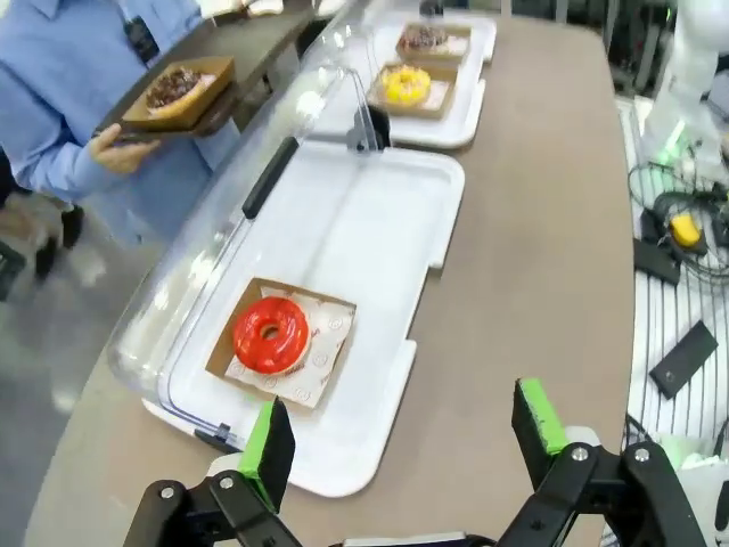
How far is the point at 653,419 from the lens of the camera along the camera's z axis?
48.6 centimetres

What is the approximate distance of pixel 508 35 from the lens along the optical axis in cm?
78.0

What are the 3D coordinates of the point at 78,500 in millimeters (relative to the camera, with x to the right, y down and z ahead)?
(-416, 323, 435)

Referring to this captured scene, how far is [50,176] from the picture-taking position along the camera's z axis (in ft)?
1.821

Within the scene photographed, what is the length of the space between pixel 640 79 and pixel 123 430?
2.676m

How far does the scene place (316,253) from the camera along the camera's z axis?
540 millimetres

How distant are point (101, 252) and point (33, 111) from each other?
62.06 inches

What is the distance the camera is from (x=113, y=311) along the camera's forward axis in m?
1.639

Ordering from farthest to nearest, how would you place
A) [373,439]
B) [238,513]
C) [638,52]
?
[638,52] → [373,439] → [238,513]

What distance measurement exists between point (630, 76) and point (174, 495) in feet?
8.661

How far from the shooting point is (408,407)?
0.424 metres

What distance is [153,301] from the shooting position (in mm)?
330

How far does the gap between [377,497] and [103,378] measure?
18.48 inches

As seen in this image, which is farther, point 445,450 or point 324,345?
point 324,345

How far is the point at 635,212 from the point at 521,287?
1.350ft

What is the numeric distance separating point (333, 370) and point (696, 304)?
63.4 cm

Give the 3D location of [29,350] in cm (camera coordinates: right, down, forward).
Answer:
(-173.8, 36.9, 161.8)

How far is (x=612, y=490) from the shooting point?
91 mm

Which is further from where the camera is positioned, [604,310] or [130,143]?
[130,143]

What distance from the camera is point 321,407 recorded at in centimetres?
43.3

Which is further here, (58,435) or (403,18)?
(58,435)

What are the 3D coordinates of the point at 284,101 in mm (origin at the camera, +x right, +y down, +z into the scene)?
(-90, -200, 431)

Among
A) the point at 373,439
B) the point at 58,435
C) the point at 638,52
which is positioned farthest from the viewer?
the point at 638,52
